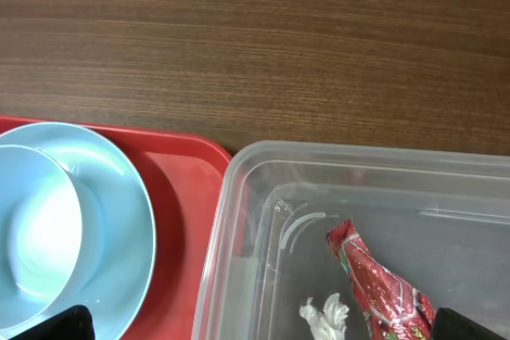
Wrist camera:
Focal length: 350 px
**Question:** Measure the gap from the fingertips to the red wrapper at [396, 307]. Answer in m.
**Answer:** 0.148 metres

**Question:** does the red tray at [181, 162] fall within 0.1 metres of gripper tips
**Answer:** No

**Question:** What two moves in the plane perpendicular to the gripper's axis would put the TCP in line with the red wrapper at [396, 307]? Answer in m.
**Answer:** 0.082 metres to the right, 0.080 metres down

